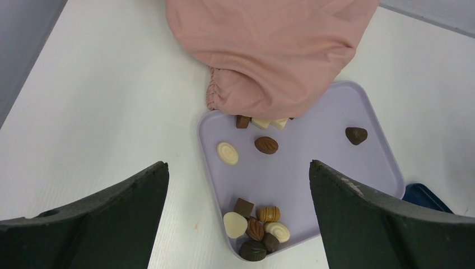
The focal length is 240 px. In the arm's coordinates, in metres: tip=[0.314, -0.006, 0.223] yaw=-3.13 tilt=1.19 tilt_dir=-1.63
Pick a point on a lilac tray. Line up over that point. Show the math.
Lilac tray: at (297, 173)
Where the gripper would land: (214, 190)
Gap right in the image ~ 0.127 m
Gap up in the image ~ 0.027 m
Image right, in the arm's axes = (cos(yaw), sin(yaw)) = (cos(-3.13), sin(-3.13)) = (-1.000, -0.012)
Image up, in the arm's axes = (-sin(yaw), cos(yaw)) = (0.012, -1.000)
Move = gap right * image right + gap up * image up = 0.127 * (-1.000, -0.012) + 0.027 * (0.012, -1.000) = (-0.127, -0.029) m
Target = tip + move = (0.314, -0.006) + (-0.127, -0.029) = (0.187, -0.035) m
Distance to move = sqrt((-0.127)**2 + (-0.029)**2) = 0.130 m
Lined up before moving (within 0.02 m)? 0.130 >= 0.02, so no
